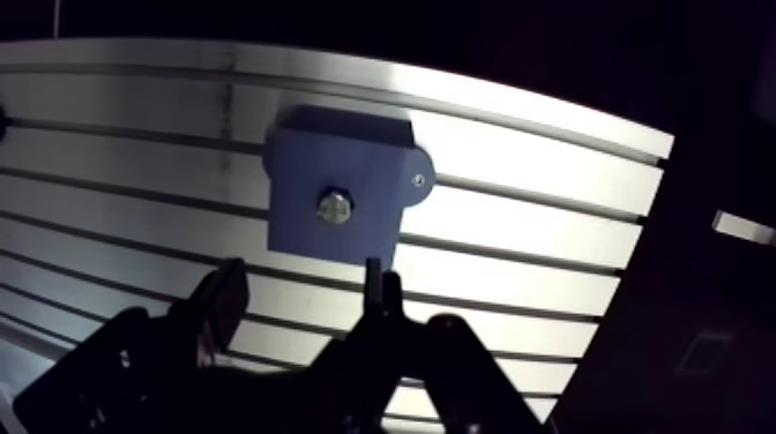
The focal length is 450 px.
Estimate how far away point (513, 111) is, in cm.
28.3
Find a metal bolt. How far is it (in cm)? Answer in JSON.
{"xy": [335, 206], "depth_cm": 23.2}
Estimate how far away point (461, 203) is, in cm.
31.4
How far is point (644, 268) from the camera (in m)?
1.332
